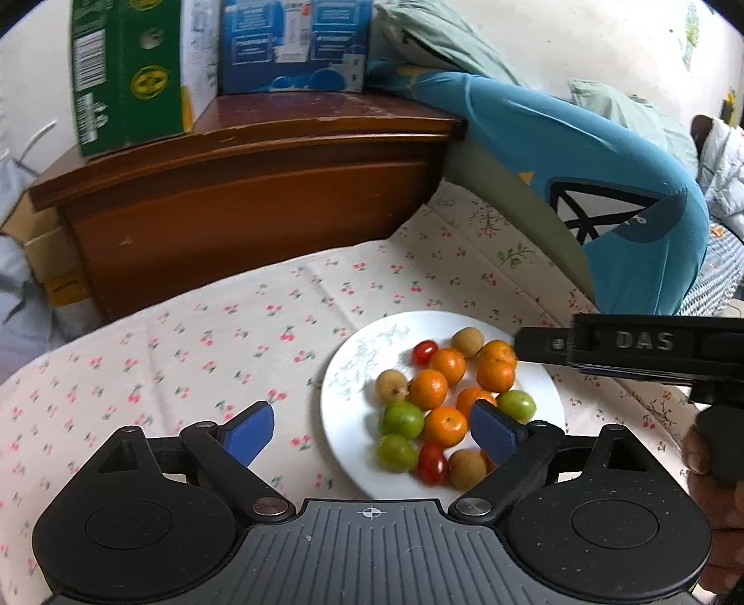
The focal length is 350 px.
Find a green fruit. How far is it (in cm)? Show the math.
Location: (396, 454)
Endpoints: (383, 466), (409, 442)
Span in pixels = √((409 − 383)² + (466 − 442)²) = 35 px
Real span ≈ 2.3 cm
Distance = focal length × real span / span in pixels = 350 × 2.3 / 35 = 23.0 cm
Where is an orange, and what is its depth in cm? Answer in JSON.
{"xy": [445, 425], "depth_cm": 23.2}
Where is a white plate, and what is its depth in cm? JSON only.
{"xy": [349, 408], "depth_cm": 25.5}
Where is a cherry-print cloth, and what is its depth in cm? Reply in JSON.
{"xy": [238, 341], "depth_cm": 29.7}
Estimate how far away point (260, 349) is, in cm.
29.4
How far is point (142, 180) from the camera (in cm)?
25.7
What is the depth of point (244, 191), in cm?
32.1
